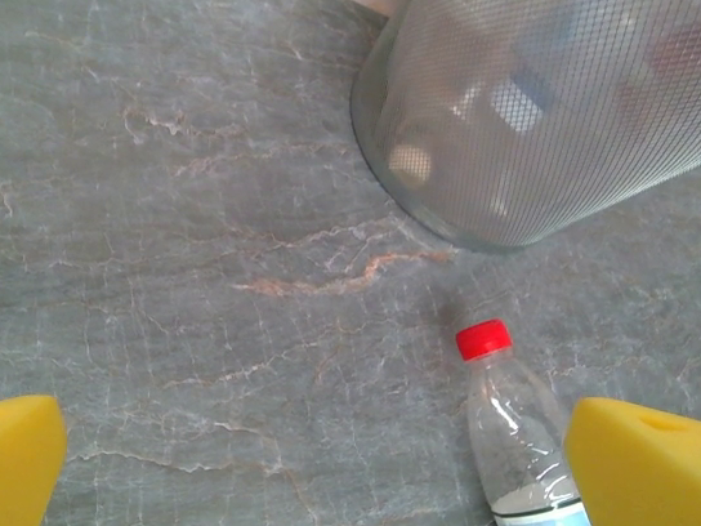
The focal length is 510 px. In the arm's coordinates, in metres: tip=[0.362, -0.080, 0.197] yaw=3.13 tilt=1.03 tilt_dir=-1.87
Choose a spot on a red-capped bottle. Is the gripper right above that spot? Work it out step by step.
Red-capped bottle: pixel (516, 415)
Where the gripper would land: (153, 479)
Offset right in the picture ≈ 0.210 m
Offset up in the picture ≈ 0.039 m
Picture right, in the arm's axes = (cos(yaw), sin(yaw)) = (cos(3.13), sin(3.13)) = (-1.000, 0.012)
Picture up, in the arm's axes = (-sin(yaw), cos(yaw)) = (-0.012, -1.000)
Move = offset right * picture right + offset up * picture up = 0.210 * (-1.000, 0.012) + 0.039 * (-0.012, -1.000) = (-0.210, -0.036) m
Goal = tip + move = (0.362, -0.080) + (-0.210, -0.036) = (0.152, -0.116) m
Distance to move = sqrt((-0.210)^2 + (-0.036)^2) = 0.213 m
Lined up (within 0.02 m)? 0.213 >= 0.02, so no
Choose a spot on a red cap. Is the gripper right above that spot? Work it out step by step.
Red cap: pixel (485, 338)
Where the gripper would land: (153, 479)
Offset right in the picture ≈ 0.177 m
Offset up in the picture ≈ 0.079 m
Picture right, in the arm's axes = (cos(yaw), sin(yaw)) = (cos(3.13), sin(3.13)) = (-1.000, 0.012)
Picture up, in the arm's axes = (-sin(yaw), cos(yaw)) = (-0.012, -1.000)
Move = offset right * picture right + offset up * picture up = 0.177 * (-1.000, 0.012) + 0.079 * (-0.012, -1.000) = (-0.178, -0.077) m
Goal = tip + move = (0.362, -0.080) + (-0.178, -0.077) = (0.184, -0.157) m
Distance to move = sqrt((-0.178)^2 + (-0.077)^2) = 0.194 m
Lined up (within 0.02 m)? 0.194 >= 0.02, so no
